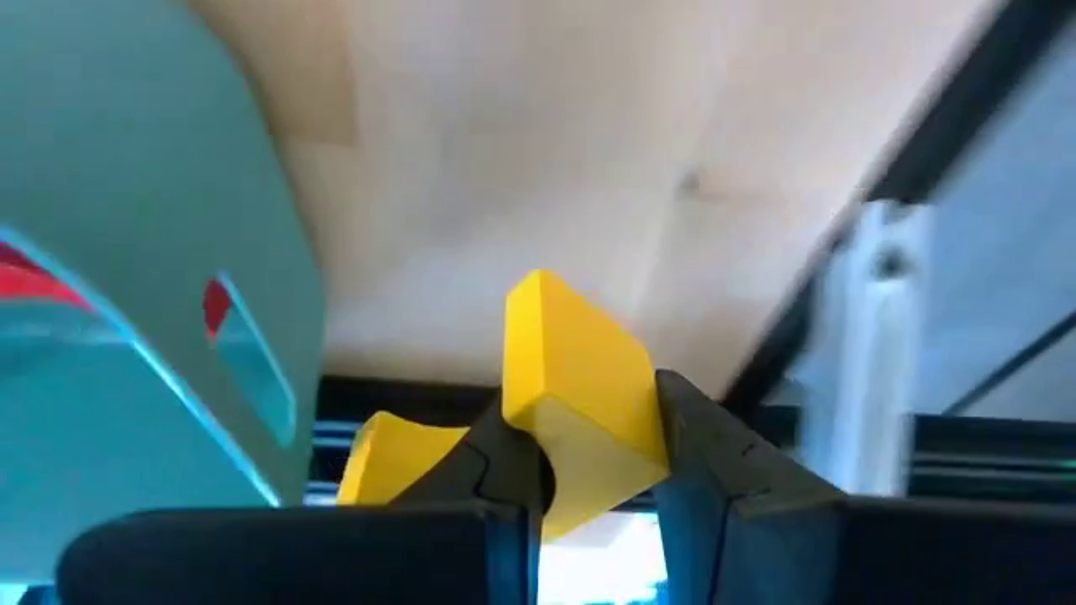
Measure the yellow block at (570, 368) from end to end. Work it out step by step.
Physical size: about 4.3 cm
Edges: (539, 271), (615, 505)
Apparent size = sqrt((615 - 539)^2 + (505 - 271)^2) = 246 px
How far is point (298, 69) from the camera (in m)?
0.128
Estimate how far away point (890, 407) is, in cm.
16.0
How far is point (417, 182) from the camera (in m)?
0.152
